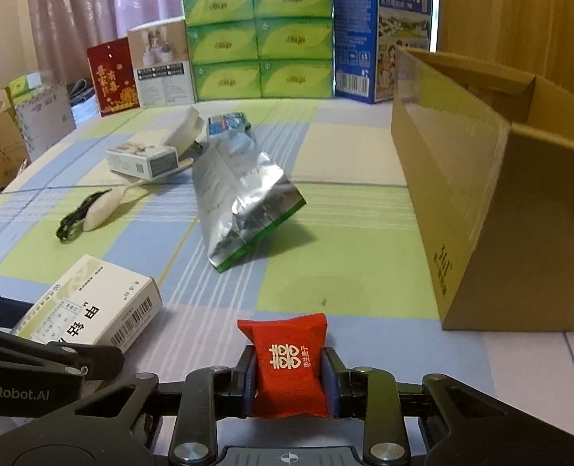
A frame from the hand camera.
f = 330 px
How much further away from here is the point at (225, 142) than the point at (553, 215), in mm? 181 mm
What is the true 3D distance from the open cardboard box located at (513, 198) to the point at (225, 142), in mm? 248 mm
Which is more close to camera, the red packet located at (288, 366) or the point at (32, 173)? The red packet located at (288, 366)
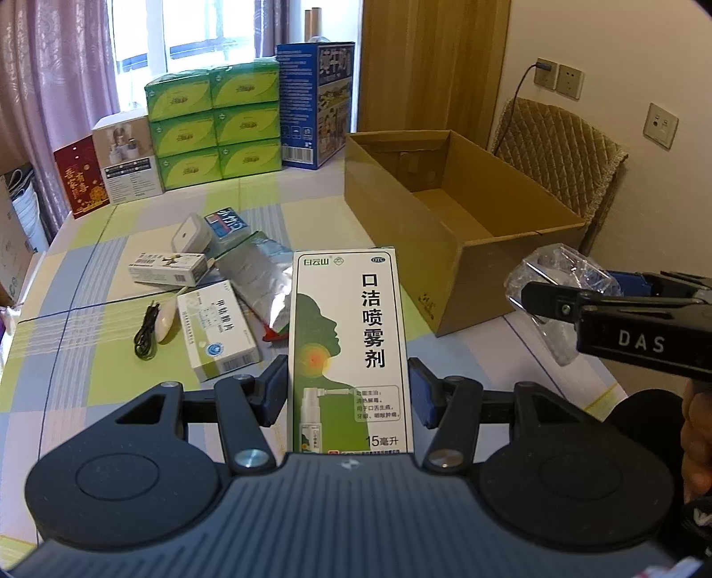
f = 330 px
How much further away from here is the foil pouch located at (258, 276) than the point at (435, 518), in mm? 330 mm
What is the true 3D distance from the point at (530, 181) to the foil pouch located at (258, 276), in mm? 393 mm
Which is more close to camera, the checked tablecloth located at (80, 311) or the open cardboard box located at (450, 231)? The open cardboard box
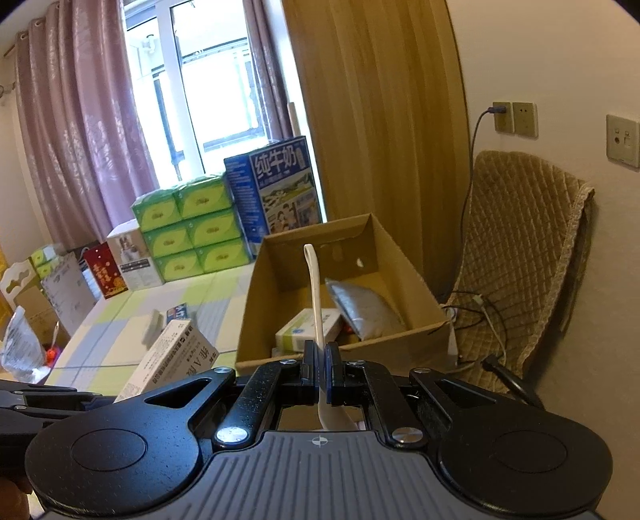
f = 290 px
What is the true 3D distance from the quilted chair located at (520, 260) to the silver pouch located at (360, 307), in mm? 485 mm
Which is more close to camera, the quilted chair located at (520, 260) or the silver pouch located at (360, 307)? The silver pouch
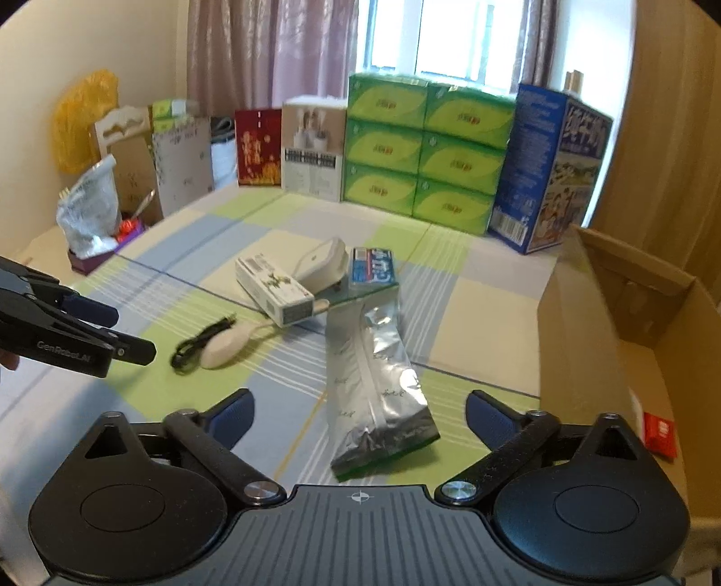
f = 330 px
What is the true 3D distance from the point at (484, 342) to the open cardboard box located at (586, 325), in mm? 137 mm
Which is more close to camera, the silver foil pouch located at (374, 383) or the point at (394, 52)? The silver foil pouch located at (374, 383)
